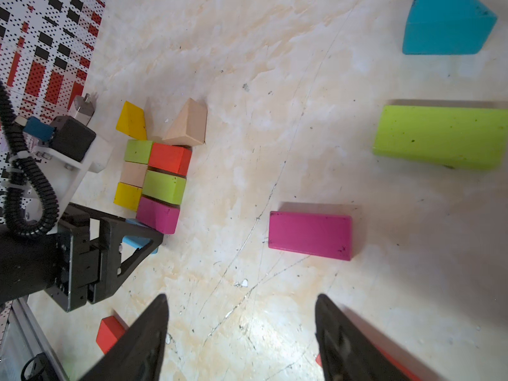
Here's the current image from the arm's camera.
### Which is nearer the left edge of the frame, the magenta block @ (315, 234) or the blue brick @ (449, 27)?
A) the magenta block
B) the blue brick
A

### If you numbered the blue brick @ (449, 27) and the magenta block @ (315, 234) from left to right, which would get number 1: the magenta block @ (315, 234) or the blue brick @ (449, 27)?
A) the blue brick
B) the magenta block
B

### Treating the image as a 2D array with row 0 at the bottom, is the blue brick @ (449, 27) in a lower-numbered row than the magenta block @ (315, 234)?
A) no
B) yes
A

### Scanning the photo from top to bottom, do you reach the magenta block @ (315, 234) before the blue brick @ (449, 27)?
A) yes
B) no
B

